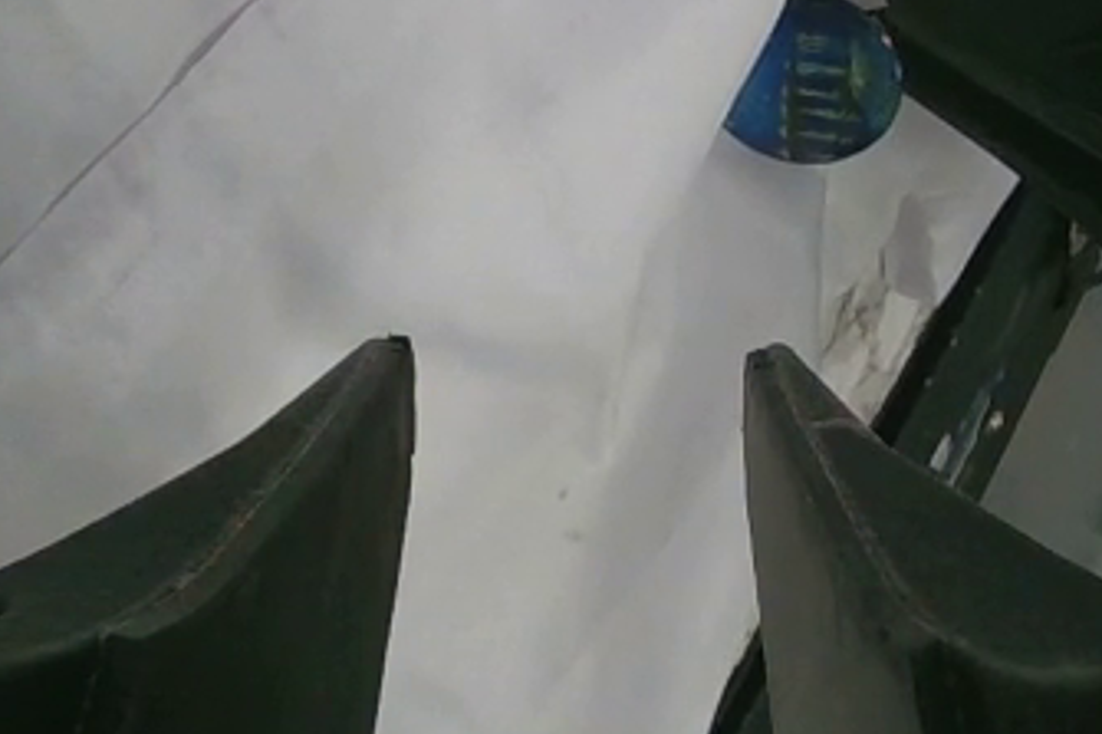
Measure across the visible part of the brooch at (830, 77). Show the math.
True size: about 3.8 cm
Edges: (786, 161), (867, 10)
Size in the image = sqrt((867 - 786)^2 + (161 - 10)^2) = 171 px
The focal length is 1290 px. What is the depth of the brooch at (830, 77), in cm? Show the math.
Depth = focal length * true size / size in the image = 1290 * 3.8 / 171 = 28.7 cm
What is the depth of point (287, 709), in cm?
9.0
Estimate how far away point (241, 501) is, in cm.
9.4
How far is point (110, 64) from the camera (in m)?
0.156
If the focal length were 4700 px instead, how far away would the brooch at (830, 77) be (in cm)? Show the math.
Depth = focal length * true size / size in the image = 4700 * 3.8 / 171 = 104.4 cm
